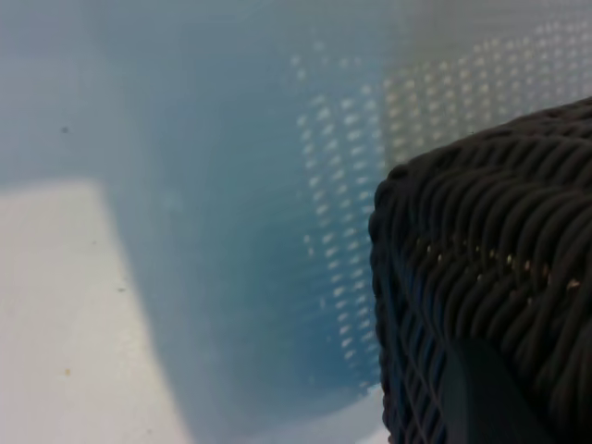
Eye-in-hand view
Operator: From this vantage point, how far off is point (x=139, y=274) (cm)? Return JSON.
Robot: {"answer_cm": 17.2}
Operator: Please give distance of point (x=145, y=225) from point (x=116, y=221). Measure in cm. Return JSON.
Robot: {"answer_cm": 1.0}
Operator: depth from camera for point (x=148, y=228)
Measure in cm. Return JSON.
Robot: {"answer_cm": 16.9}
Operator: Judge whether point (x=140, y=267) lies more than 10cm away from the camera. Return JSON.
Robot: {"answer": true}
